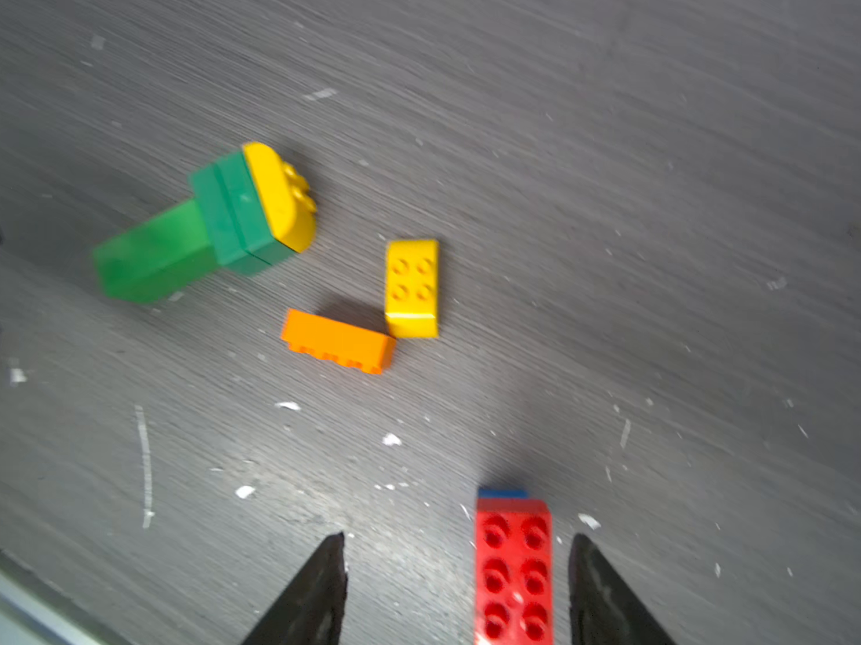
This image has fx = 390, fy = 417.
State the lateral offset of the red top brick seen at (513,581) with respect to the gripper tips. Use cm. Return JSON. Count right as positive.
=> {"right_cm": 2.0}
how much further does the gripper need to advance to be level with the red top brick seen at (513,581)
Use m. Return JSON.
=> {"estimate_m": 0.040}
